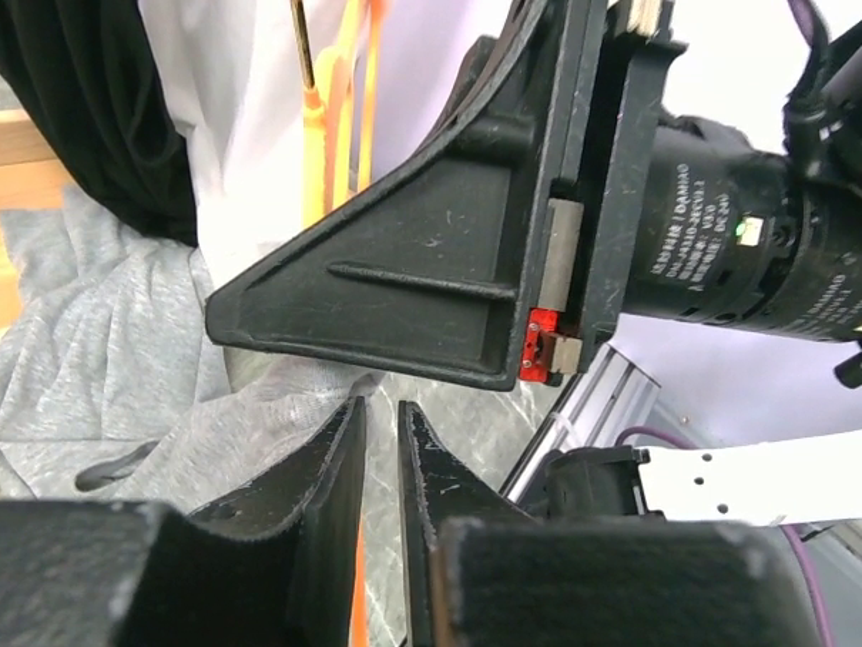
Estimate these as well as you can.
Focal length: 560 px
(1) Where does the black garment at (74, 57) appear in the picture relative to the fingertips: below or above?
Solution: The black garment at (74, 57) appears above the fingertips in the picture.
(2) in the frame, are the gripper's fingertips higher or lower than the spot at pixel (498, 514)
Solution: The gripper's fingertips are higher in the frame.
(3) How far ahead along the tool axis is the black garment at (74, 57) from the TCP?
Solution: Roughly 24.5 centimeters.
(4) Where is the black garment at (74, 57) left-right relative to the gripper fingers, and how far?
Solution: It's 18.6 centimeters to the left.
